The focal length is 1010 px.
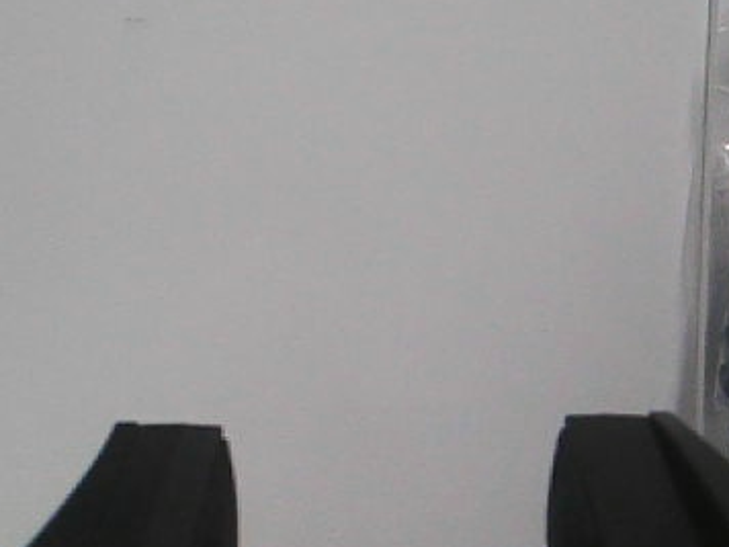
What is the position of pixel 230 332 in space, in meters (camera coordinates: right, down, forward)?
(-0.097, 0.044, 0.754)

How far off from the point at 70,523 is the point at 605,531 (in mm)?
49

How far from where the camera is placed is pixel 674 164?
0.74m

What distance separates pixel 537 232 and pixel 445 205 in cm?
7.1

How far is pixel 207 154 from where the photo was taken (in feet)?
2.40

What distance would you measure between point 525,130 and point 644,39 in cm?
10.7

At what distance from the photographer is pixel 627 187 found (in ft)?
2.43

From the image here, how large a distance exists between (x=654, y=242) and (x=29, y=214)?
0.45 meters

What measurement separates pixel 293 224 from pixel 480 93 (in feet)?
0.54

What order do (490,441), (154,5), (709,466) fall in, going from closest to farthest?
(709,466) < (154,5) < (490,441)

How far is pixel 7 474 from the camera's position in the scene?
0.77 meters

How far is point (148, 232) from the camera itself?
741 mm

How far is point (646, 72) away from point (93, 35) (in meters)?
0.40

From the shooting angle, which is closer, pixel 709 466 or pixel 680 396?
pixel 709 466

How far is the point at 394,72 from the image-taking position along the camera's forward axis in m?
0.72

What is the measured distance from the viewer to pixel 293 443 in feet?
2.52

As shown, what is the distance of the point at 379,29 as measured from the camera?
0.72 m

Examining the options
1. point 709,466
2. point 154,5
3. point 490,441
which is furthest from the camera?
point 490,441

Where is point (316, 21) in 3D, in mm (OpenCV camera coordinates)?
(-33, -179, 719)

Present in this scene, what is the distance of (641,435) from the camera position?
0.360 ft

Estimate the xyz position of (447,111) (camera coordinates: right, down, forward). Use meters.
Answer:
(0.061, -0.116, 0.730)

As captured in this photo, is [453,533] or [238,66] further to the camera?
[453,533]

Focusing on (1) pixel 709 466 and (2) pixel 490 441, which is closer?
(1) pixel 709 466
